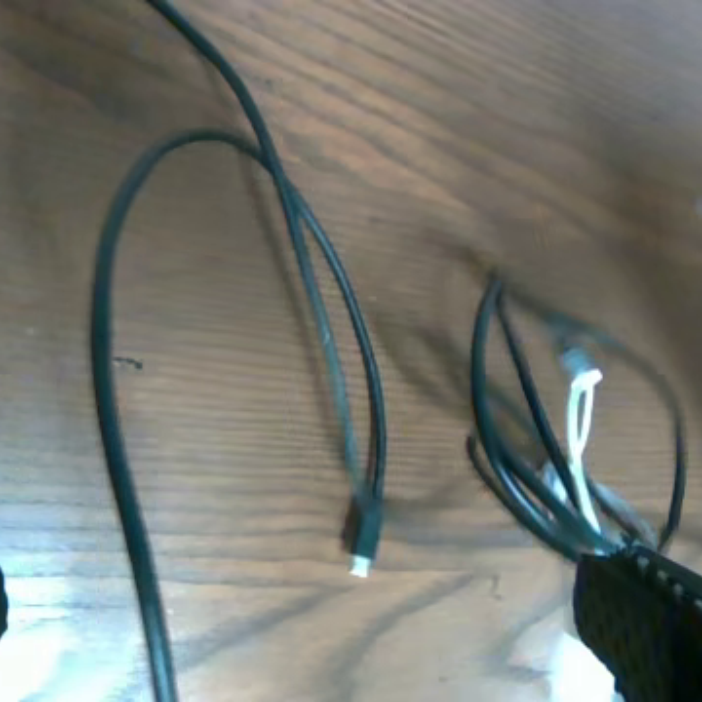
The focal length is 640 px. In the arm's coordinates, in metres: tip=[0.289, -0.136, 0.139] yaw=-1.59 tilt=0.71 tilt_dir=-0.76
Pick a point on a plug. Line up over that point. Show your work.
Plug: pixel (363, 525)
Going straight down, the gripper lands at: (74, 462)
Error right in the image ≈ 0.123 m
Error up in the image ≈ -0.034 m
Image right, in the arm's axes = (cos(yaw), sin(yaw)) = (cos(-1.59), sin(-1.59)) = (-0.019, -1.000)
Image up, in the arm's axes = (-sin(yaw), cos(yaw)) = (1.000, -0.019)
Move = error right × image right + error up × image up = 0.123 × (-0.019, -1.000) + (-0.034) × (1.000, -0.019) = (-0.036, -0.122) m
Target = tip + move = (0.289, -0.136) + (-0.036, -0.122) = (0.253, -0.258) m
Length of the move = √((-0.036)² + (-0.122)²) = 0.127 m
Lined up before moving (within 0.02 m)? 0.127 ≥ 0.02, so no
